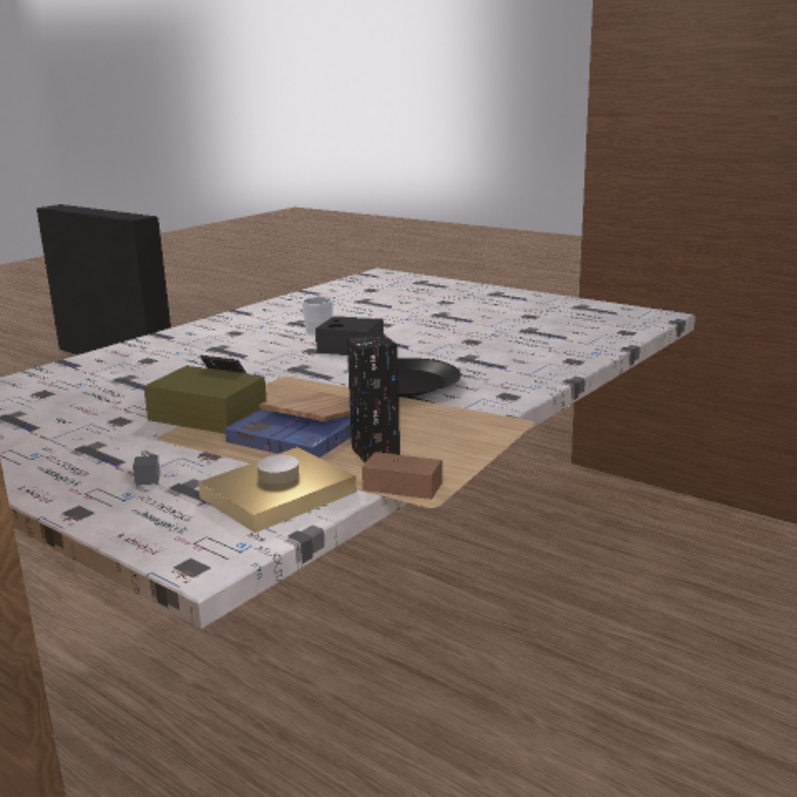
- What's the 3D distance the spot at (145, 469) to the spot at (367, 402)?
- 259 mm
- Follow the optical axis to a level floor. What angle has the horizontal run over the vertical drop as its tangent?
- 70 degrees
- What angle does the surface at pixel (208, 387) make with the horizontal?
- 1 degree
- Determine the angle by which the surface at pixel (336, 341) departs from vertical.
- 0 degrees
